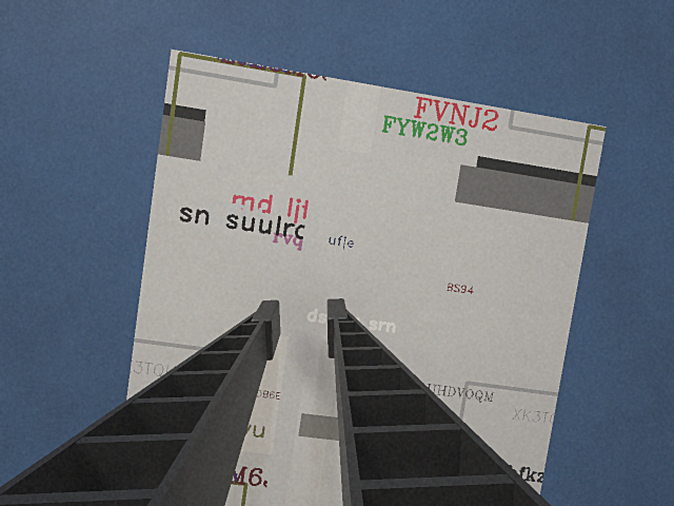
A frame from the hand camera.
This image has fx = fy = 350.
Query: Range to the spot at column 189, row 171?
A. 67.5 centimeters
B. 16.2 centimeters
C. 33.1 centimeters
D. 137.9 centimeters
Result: B.
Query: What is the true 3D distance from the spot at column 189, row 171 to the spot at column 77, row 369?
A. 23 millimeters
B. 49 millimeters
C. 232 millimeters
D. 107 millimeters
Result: D.
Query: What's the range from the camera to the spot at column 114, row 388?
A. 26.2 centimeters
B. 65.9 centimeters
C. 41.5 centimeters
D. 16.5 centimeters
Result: D.
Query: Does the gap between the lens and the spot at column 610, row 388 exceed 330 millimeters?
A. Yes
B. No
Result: B.
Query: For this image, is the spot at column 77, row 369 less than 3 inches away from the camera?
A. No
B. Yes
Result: A.
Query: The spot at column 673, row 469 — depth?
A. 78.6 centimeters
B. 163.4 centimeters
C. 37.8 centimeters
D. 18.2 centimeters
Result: D.
